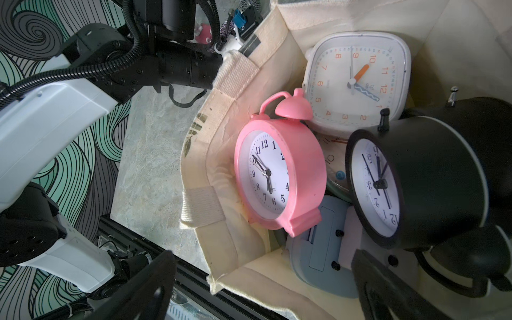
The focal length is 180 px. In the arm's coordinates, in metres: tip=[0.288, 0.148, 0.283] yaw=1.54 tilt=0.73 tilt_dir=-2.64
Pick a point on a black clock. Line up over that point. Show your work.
Black clock: pixel (415, 180)
Going straight down, the gripper lands at: (295, 231)
Offset right in the picture ≈ 0.080 m
Offset up in the picture ≈ 0.040 m
Picture right, in the arm's axes = (cos(yaw), sin(yaw)) = (cos(1.54), sin(1.54)) = (0.031, 1.000)
Picture up, in the arm's axes = (-sin(yaw), cos(yaw)) = (-1.000, 0.031)
Move = offset right × picture right + offset up × picture up = 0.080 × (0.031, 1.000) + 0.040 × (-1.000, 0.031) = (-0.038, 0.081) m
Goal = tip + move = (0.288, 0.148) + (-0.038, 0.081) = (0.250, 0.229) m
Length of the move = √((-0.038)² + 0.081²) = 0.089 m
Lined up to begin with (within 0.02 m)? 0.089 ≥ 0.02, so no
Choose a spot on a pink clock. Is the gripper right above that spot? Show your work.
Pink clock: pixel (276, 177)
Going straight down, the gripper lands at: (295, 231)
Offset right in the picture ≈ -0.019 m
Offset up in the picture ≈ 0.045 m
Picture right, in the arm's axes = (cos(yaw), sin(yaw)) = (cos(1.54), sin(1.54)) = (0.031, 1.000)
Picture up, in the arm's axes = (-sin(yaw), cos(yaw)) = (-1.000, 0.031)
Move = offset right × picture right + offset up × picture up = -0.019 × (0.031, 1.000) + 0.045 × (-1.000, 0.031) = (-0.046, -0.018) m
Goal = tip + move = (0.288, 0.148) + (-0.046, -0.018) = (0.242, 0.130) m
Length of the move = √((-0.046)² + (-0.018)²) = 0.049 m
Lined up (within 0.02 m)? 0.049 ≥ 0.02, so no
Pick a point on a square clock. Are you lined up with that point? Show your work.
Square clock: pixel (357, 80)
Going straight down, the gripper lands at: (295, 231)
Offset right in the picture ≈ 0.058 m
Offset up in the picture ≈ 0.130 m
Picture right, in the arm's axes = (cos(yaw), sin(yaw)) = (cos(1.54), sin(1.54)) = (0.031, 1.000)
Picture up, in the arm's axes = (-sin(yaw), cos(yaw)) = (-1.000, 0.031)
Move = offset right × picture right + offset up × picture up = 0.058 × (0.031, 1.000) + 0.130 × (-1.000, 0.031) = (-0.128, 0.062) m
Goal = tip + move = (0.288, 0.148) + (-0.128, 0.062) = (0.160, 0.210) m
Length of the move = √((-0.128)² + 0.062²) = 0.142 m
Lined up (within 0.02 m)? 0.142 ≥ 0.02, so no
